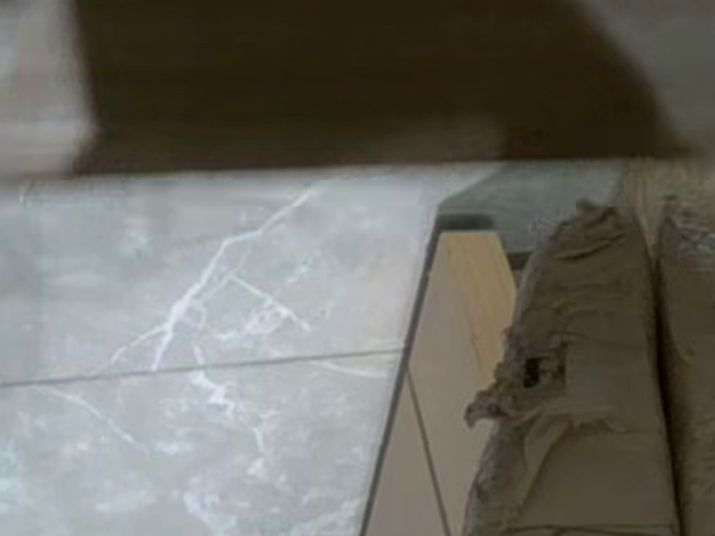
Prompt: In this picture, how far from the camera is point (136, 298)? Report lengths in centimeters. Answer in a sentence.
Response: The depth at point (136, 298) is 84.7 cm.

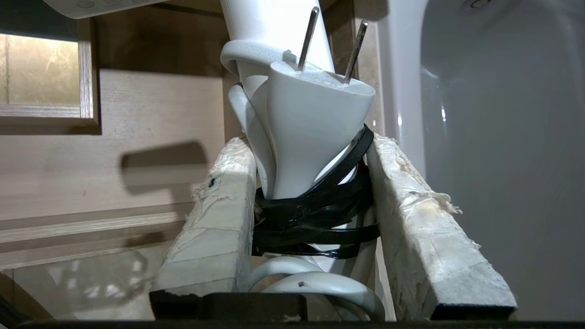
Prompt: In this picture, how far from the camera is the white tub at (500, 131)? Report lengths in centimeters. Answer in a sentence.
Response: The depth at the white tub at (500, 131) is 95.0 cm.

